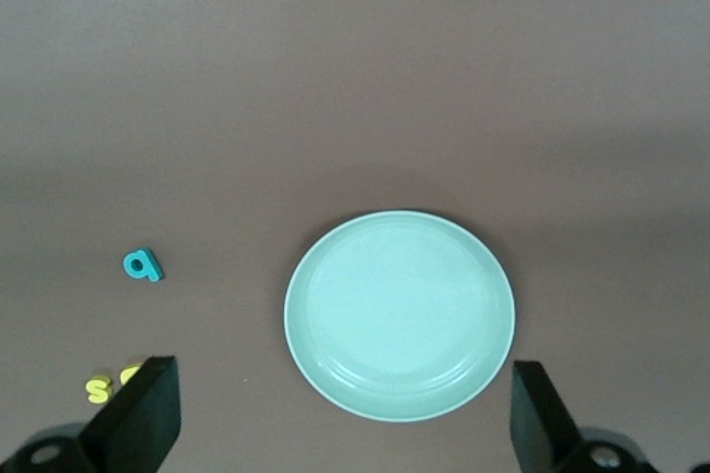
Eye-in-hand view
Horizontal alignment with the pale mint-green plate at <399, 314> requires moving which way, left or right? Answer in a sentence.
Relative to the end effector, the pale mint-green plate at <399, 314> falls on the right.

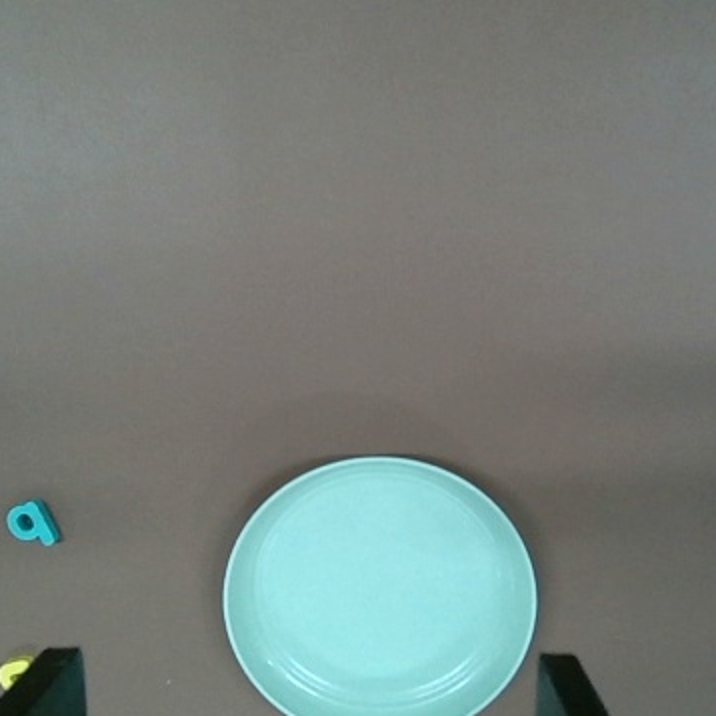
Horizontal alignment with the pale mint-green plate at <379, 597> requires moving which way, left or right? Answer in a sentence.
Relative to the end effector, the pale mint-green plate at <379, 597> falls on the right.

